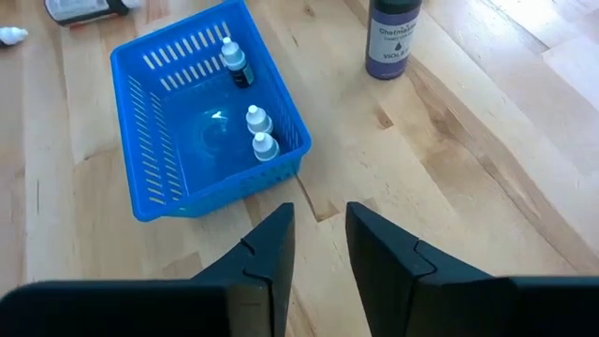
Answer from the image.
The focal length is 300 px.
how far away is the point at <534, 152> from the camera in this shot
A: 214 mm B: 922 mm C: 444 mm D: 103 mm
A: 214 mm
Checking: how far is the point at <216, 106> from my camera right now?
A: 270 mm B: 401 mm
A: 270 mm
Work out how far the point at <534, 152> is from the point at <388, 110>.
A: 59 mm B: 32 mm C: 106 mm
C: 106 mm
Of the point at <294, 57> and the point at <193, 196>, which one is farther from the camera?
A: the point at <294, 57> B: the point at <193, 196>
A: the point at <294, 57>
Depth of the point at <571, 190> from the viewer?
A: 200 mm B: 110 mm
A: 200 mm
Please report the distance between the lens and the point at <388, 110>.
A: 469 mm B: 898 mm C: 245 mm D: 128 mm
C: 245 mm
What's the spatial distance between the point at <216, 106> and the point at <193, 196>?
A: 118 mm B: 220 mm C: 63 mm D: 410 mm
A: 118 mm
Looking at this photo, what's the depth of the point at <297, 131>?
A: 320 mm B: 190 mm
B: 190 mm
